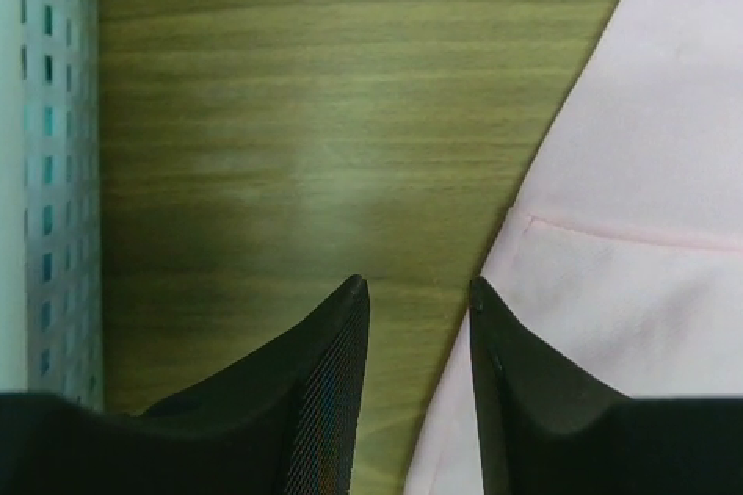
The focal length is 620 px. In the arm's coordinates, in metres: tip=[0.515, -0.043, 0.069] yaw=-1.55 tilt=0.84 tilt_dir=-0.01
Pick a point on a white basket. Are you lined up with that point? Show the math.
White basket: at (18, 127)
Where the gripper would land, going straight down: (416, 265)
Offset right in the picture ≈ -0.058 m
Offset up in the picture ≈ 0.034 m
Picture right, in the arm's axes = (cos(yaw), sin(yaw)) = (cos(-1.55), sin(-1.55)) = (0.021, -1.000)
Picture up, in the arm's axes = (-sin(yaw), cos(yaw)) = (1.000, 0.021)
Move = offset right * picture right + offset up * picture up = -0.058 * (0.021, -1.000) + 0.034 * (1.000, 0.021) = (0.033, 0.059) m
New position = tip + move = (0.515, -0.043) + (0.033, 0.059) = (0.548, 0.016) m
Distance to move = sqrt(0.033^2 + 0.059^2) = 0.068 m
Lined up (within 0.02 m)? 0.068 >= 0.02, so no
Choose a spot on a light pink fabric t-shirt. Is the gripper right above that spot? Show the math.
Light pink fabric t-shirt: at (721, 229)
Where the gripper would land, going straight down: (416, 265)
Offset right in the picture ≈ 0.097 m
Offset up in the picture ≈ 0.012 m
Picture right, in the arm's axes = (cos(yaw), sin(yaw)) = (cos(-1.55), sin(-1.55)) = (0.021, -1.000)
Picture up, in the arm's axes = (-sin(yaw), cos(yaw)) = (1.000, 0.021)
Move = offset right * picture right + offset up * picture up = 0.097 * (0.021, -1.000) + 0.012 * (1.000, 0.021) = (0.014, -0.097) m
New position = tip + move = (0.515, -0.043) + (0.014, -0.097) = (0.529, -0.140) m
Distance to move = sqrt(0.014^2 + (-0.097)^2) = 0.098 m
Lined up (within 0.02 m)? 0.098 >= 0.02, so no
